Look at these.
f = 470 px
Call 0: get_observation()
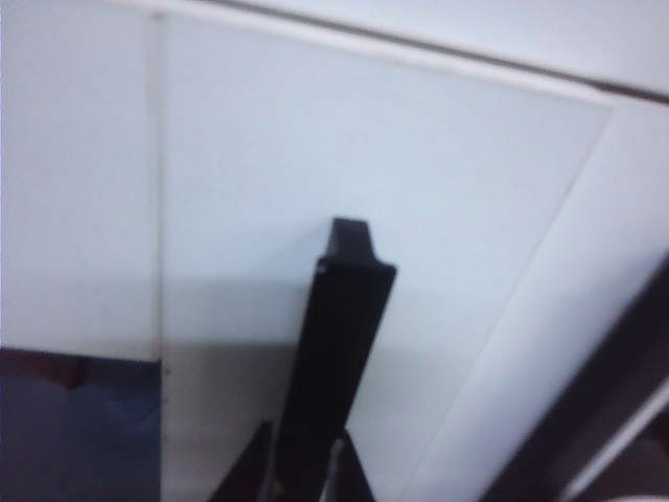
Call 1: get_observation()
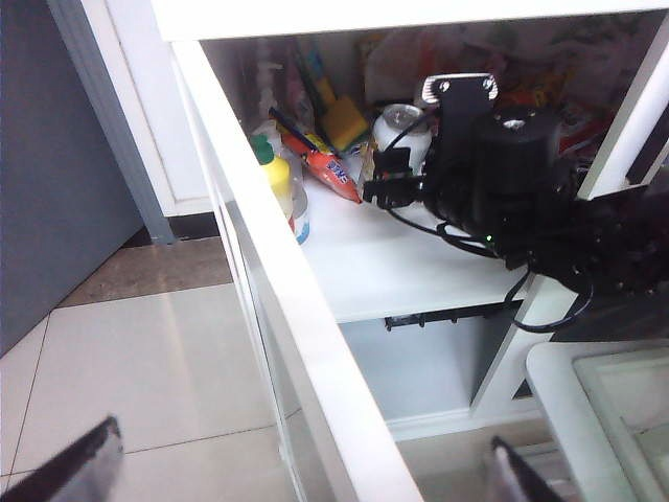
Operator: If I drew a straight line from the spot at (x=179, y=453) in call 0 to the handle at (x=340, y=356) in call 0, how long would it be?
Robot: 70 millimetres
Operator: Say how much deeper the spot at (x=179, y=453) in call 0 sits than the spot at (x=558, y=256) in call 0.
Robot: 28 millimetres
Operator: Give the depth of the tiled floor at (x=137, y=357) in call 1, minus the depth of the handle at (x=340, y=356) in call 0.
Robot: 1159 millimetres
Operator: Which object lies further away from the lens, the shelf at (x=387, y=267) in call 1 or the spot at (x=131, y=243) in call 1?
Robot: The spot at (x=131, y=243) in call 1
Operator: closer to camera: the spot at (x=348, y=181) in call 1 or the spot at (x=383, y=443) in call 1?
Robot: The spot at (x=383, y=443) in call 1
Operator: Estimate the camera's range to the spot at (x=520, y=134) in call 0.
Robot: 82 millimetres
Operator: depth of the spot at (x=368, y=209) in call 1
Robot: 823 millimetres
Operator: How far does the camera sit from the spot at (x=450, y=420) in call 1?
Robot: 1043 millimetres
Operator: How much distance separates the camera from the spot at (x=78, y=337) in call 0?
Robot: 106 millimetres
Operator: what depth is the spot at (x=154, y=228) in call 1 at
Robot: 1455 millimetres
